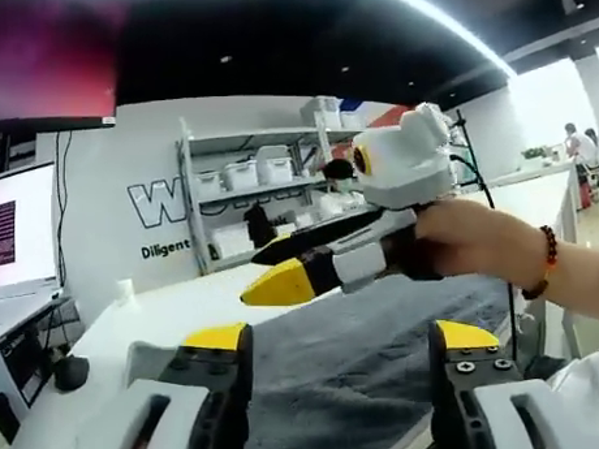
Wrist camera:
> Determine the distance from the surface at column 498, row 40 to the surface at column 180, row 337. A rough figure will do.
~5.1 meters
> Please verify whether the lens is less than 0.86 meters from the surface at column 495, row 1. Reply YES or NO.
NO
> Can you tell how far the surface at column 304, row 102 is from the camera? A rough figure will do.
~3.7 meters
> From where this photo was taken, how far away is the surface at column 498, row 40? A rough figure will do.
~2.8 meters
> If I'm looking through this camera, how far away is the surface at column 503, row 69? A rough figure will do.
~3.3 meters
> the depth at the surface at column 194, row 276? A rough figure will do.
~2.7 meters
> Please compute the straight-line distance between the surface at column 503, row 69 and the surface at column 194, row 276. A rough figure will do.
~5.7 meters
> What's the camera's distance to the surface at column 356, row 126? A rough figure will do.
~3.3 meters
